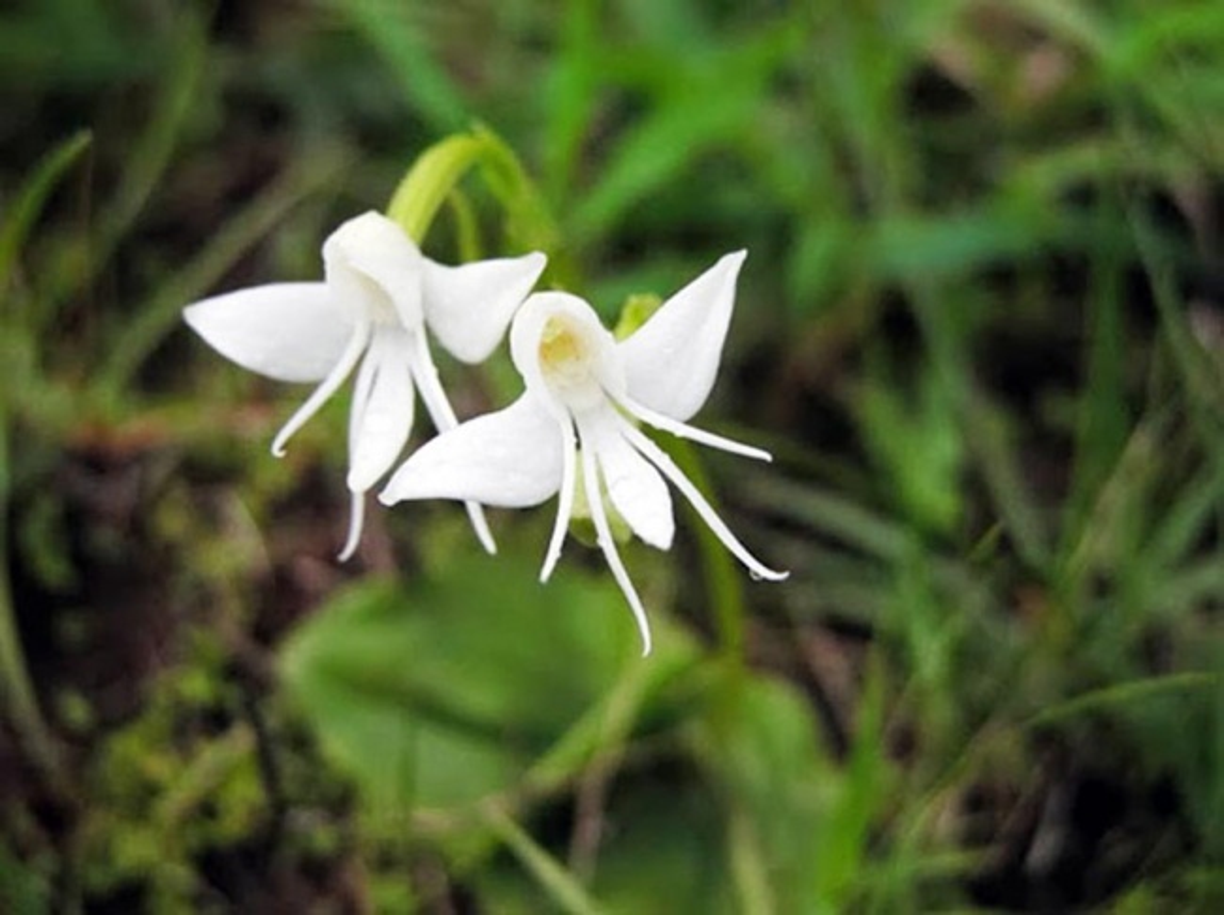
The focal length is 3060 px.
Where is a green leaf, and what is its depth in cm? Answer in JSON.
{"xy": [460, 676], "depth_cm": 25.0}
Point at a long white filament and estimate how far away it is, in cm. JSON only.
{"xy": [611, 545], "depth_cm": 19.4}
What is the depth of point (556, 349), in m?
0.198
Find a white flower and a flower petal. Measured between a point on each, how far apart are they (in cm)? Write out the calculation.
White flower: at (594, 422), depth: about 19.9 cm
Flower petal: at (445, 424), depth: about 20.0 cm
Offset in the image plane: about 1.0 cm
Depth offset = 20.0 - 19.9 = 0.1 cm
Straight-line distance = sqrt(offset in the image plane^2 + depth offset^2) = sqrt(1.0^2 + 0.1^2) = 1.0 cm
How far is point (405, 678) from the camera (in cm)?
24.8
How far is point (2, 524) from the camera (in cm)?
26.5
